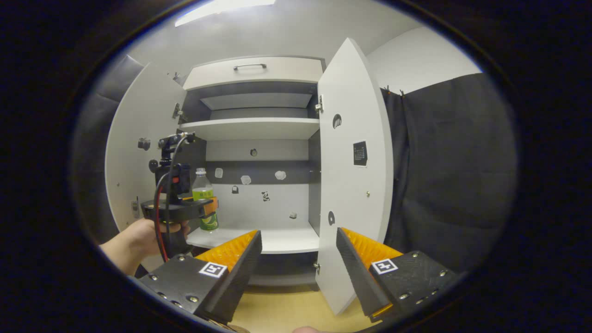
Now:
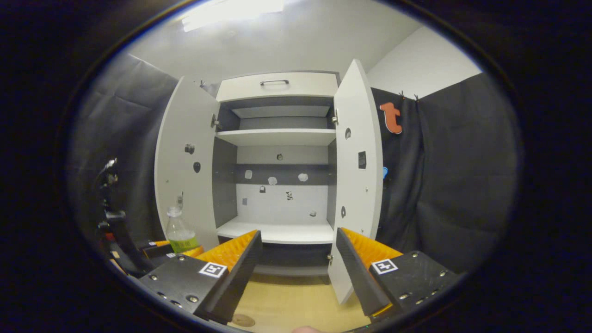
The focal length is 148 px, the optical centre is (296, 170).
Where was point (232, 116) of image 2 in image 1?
[202, 108]
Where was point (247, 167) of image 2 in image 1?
[217, 164]
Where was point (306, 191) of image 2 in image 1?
[284, 190]
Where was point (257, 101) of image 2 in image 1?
[228, 88]
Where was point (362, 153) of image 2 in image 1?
[360, 145]
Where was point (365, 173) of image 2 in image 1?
[366, 168]
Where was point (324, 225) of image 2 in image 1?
[306, 227]
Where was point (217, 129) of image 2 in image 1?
[181, 121]
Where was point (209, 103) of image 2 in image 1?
[174, 91]
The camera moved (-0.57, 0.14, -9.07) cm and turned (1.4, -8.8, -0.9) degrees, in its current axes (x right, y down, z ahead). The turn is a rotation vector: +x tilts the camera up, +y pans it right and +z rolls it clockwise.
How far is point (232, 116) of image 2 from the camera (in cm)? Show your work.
Same point in image 1: (202, 108)
Lens distortion: too large to triangulate
Depth by eye ≈ 64.0 cm
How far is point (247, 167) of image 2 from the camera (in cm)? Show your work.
Same point in image 1: (217, 164)
Lens distortion: too large to triangulate
Depth by eye ≈ 74.6 cm
